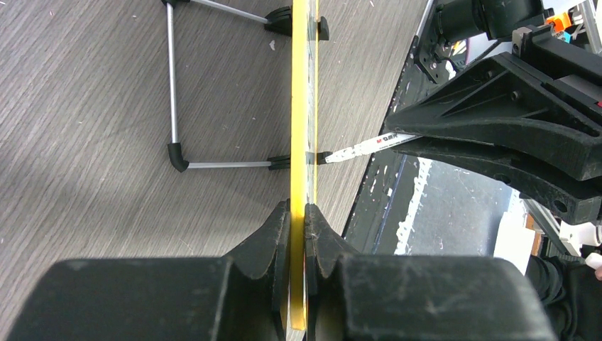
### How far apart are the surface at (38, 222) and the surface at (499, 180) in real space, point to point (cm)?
Straight line: 31.0 cm.

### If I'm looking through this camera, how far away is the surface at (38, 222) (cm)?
Its depth is about 21.3 cm.

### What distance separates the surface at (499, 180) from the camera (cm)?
It's roughly 18.9 cm from the lens.

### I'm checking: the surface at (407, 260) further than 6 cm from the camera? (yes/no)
no

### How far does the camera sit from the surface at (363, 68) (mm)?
Close to 409 mm.

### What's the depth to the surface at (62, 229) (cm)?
It's roughly 22.1 cm from the lens.

